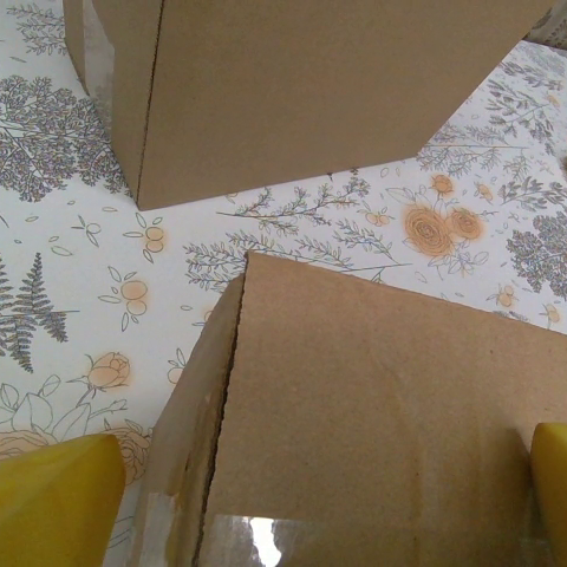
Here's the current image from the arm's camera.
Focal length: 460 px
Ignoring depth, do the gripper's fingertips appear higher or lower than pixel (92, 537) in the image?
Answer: higher
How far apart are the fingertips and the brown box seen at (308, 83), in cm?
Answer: 19
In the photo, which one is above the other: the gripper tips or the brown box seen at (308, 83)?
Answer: the brown box seen at (308, 83)
